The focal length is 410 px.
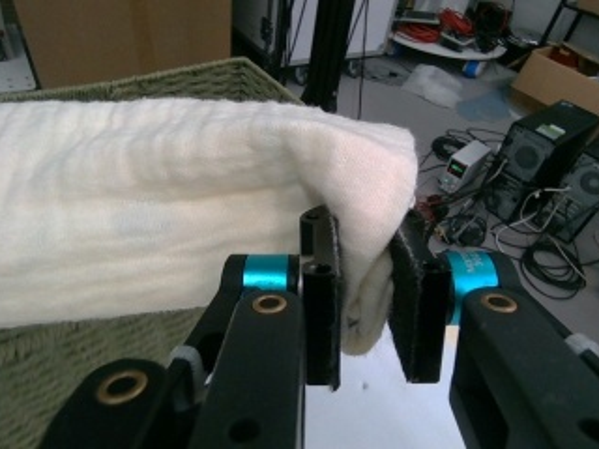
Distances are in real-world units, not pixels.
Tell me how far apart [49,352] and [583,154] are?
156.6 cm

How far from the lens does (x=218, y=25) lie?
1613 millimetres

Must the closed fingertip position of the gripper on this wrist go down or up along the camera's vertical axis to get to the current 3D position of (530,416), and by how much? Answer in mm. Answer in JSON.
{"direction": "down", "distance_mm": 16}

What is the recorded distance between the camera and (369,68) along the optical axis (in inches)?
95.56

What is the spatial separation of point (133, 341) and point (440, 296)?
0.734 feet

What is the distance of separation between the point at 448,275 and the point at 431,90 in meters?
2.44

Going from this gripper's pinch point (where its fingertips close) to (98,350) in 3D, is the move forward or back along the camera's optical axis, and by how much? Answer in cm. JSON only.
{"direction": "forward", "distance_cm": 12.2}

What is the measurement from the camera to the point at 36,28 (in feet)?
4.58

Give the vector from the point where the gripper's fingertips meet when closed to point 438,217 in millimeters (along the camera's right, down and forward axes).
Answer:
(509, -31, 1389)

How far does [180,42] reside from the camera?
1582mm

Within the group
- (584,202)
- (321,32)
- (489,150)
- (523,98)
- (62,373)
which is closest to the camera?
(62,373)

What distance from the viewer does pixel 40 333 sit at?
0.655 feet

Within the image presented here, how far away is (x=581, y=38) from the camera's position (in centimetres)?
240.1

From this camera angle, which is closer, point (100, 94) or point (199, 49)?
point (100, 94)

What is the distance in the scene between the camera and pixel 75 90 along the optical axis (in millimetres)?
374

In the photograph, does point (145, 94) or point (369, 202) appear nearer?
point (369, 202)

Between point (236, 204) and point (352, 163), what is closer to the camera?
point (352, 163)

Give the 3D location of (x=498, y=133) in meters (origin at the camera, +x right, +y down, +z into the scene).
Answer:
(1.029, -0.468, 2.048)

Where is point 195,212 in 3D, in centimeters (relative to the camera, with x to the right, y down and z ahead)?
(-3.0, -0.4, 11.8)

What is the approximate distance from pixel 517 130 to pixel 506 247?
1.363 feet

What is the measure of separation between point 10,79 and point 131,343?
72.06 inches

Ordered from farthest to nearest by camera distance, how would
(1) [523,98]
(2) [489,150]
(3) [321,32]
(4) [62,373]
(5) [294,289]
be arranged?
(1) [523,98] → (2) [489,150] → (3) [321,32] → (4) [62,373] → (5) [294,289]

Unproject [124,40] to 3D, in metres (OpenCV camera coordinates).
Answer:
(-0.629, -0.666, 1.485)

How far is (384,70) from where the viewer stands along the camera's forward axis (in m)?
2.44

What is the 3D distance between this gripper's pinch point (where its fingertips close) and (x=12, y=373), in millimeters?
192

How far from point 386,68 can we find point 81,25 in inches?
65.92

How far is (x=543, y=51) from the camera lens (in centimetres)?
221.3
